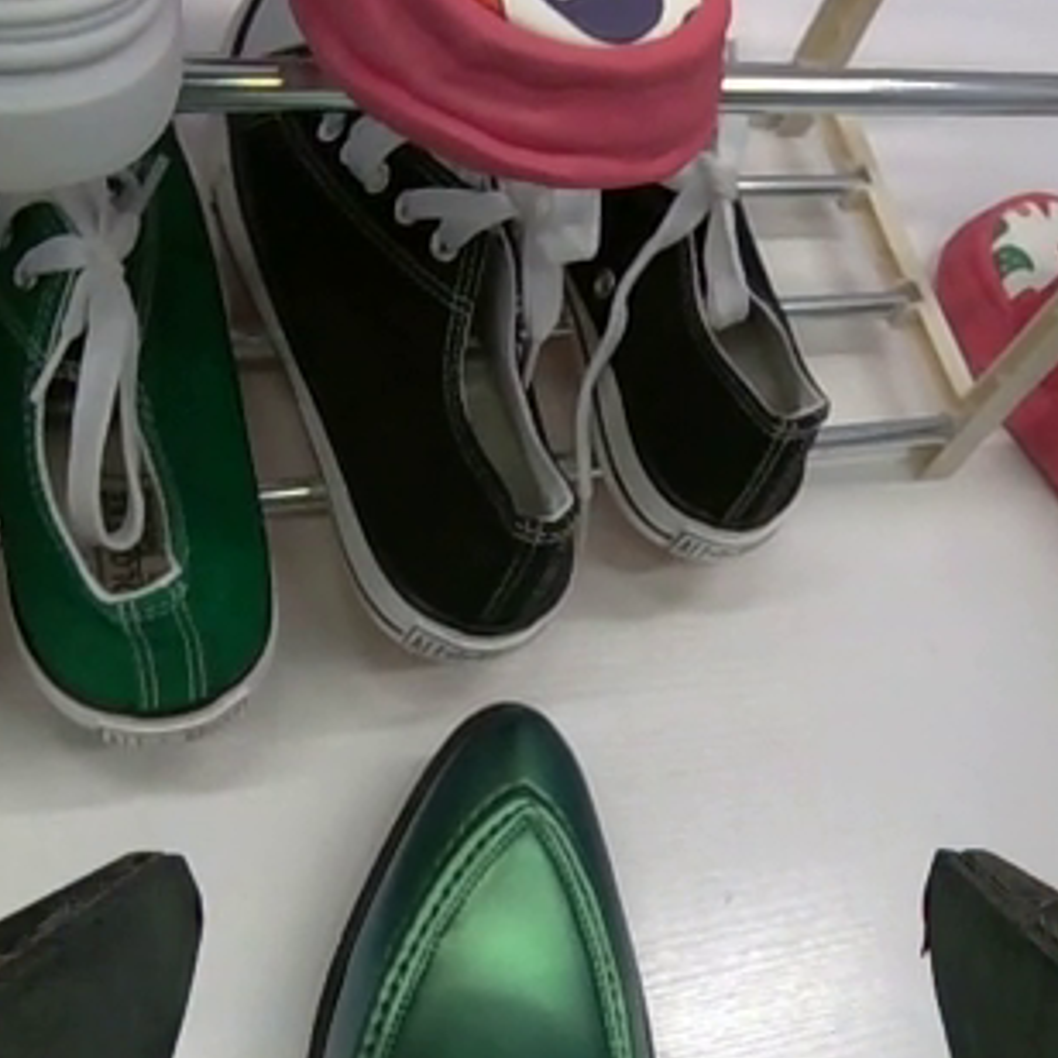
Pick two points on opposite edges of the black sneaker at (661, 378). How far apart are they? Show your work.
Physical span ~ 6.4 cm
Edge pixels: (594, 408), (783, 325)
Span in the image = sqrt((783 - 594)**2 + (408 - 325)**2) = 206 px
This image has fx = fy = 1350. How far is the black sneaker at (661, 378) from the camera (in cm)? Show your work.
Distance = focal length * physical span / span in the image = 1350 * 6.4 / 206 = 41.9 cm
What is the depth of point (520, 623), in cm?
37.9
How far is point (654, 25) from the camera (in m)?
0.24
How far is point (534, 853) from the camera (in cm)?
36.2
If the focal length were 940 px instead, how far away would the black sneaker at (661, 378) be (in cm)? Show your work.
Distance = focal length * physical span / span in the image = 940 * 6.4 / 206 = 29.2 cm
